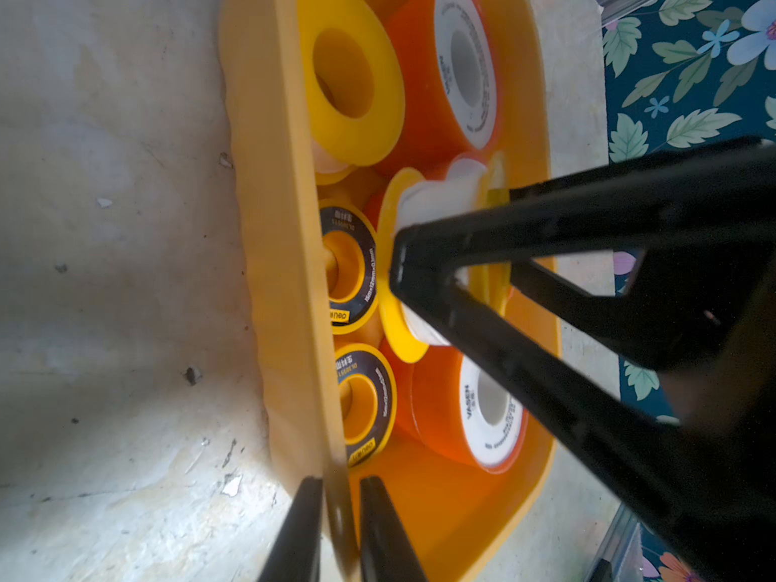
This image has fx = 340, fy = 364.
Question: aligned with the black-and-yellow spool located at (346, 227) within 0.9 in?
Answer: no

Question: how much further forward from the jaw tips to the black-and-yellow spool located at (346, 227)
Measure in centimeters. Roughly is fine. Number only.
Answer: 7

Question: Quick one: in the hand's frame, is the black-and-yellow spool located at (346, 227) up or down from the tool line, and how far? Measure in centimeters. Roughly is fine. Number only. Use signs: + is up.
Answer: 5

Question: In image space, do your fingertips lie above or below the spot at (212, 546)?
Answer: above

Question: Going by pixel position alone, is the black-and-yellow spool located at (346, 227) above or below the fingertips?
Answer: above

